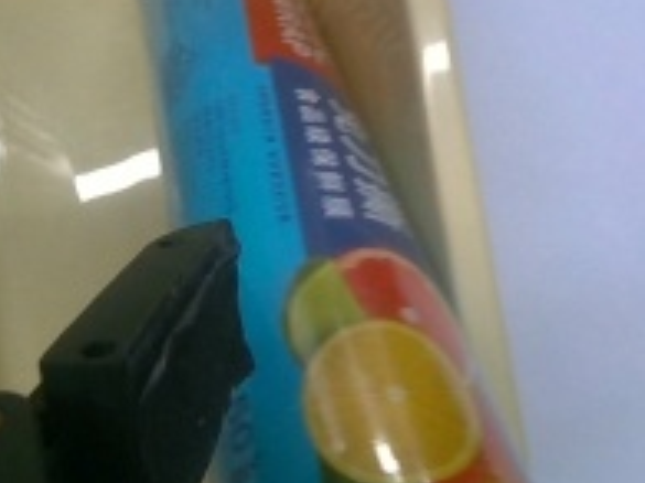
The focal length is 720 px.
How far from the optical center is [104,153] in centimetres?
30.6

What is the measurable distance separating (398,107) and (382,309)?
7.1 cm

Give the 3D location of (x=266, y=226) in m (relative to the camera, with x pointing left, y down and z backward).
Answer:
(0.011, -0.003, -0.155)

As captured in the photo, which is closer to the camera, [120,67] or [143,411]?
[143,411]

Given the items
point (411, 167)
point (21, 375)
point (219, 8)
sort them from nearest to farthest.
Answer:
point (411, 167), point (219, 8), point (21, 375)

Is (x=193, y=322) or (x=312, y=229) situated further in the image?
(x=312, y=229)

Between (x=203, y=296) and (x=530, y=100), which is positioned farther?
(x=530, y=100)

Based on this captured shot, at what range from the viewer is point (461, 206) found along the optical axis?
0.172 meters

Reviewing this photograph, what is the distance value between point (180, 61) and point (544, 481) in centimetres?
25.0

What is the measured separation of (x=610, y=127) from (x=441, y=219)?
0.657 feet

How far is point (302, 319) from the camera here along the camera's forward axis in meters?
0.125

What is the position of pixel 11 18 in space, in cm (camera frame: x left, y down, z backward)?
(12.5, -9.1, -30.2)

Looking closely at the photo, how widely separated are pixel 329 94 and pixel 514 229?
0.168m

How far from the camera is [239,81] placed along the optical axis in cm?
18.8

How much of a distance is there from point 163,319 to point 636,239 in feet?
1.000

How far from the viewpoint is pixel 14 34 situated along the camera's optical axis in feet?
0.992

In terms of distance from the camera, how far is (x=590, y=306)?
1.087 feet

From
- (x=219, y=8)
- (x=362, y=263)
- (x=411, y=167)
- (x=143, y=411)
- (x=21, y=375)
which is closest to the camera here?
(x=143, y=411)

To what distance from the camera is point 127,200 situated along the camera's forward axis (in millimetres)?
307

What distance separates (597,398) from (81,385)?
1.013ft

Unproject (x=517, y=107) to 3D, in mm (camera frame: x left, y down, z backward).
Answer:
(-92, -63, -327)

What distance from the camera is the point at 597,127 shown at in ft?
1.086

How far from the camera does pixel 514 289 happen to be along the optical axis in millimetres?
327
